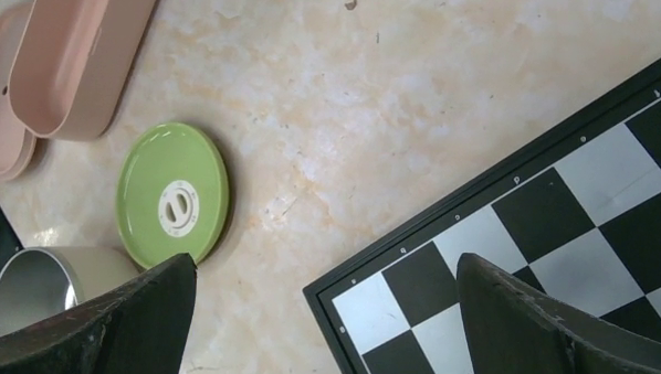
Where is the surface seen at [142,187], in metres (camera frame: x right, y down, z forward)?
(-0.151, 0.000, 0.384)

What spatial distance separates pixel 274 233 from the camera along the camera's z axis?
1.089ft

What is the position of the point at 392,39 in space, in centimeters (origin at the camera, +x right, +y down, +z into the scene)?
(3.9, -9.3, 30.1)

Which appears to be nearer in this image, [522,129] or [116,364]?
[116,364]

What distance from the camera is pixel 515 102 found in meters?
0.26

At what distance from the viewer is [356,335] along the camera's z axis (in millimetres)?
274

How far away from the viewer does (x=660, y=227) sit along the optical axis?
0.681 ft

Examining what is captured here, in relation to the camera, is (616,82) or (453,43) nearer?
(616,82)

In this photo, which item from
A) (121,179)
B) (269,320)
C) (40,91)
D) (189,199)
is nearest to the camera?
(269,320)

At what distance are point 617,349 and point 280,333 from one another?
0.27m

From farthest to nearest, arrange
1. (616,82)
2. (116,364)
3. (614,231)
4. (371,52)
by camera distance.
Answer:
(371,52), (616,82), (614,231), (116,364)

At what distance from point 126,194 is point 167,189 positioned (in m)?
0.04

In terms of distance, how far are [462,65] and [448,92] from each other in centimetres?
1.7

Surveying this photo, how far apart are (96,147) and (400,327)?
324 mm

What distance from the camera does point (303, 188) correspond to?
32.4 cm

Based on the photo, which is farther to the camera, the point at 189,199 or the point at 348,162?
the point at 189,199

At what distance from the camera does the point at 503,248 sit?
239mm

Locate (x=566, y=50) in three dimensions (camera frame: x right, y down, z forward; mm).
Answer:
(125, -73, 252)

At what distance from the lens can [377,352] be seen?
267 millimetres

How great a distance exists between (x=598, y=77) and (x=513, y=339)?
0.637 ft

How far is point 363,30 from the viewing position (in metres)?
0.31

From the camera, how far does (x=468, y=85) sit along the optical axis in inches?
10.87

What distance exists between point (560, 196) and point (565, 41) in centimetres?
8.7
